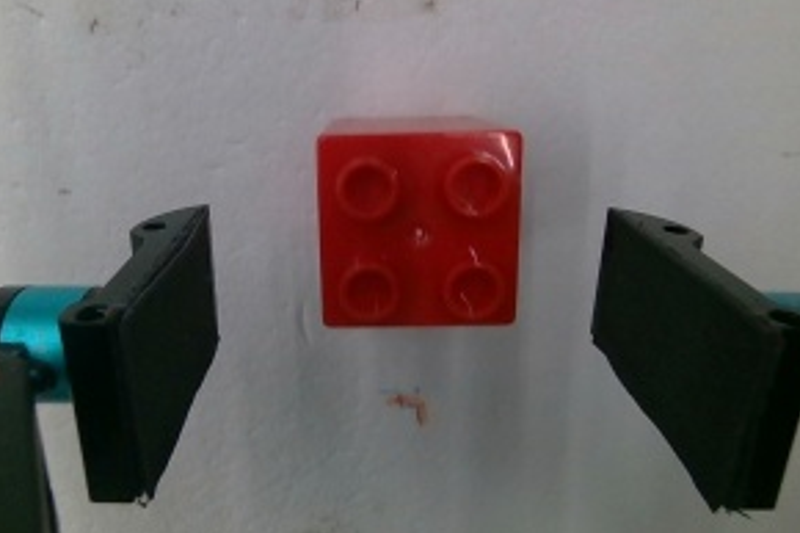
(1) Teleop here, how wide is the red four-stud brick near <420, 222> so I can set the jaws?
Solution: 3.1cm
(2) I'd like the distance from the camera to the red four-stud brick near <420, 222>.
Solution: 9.3cm
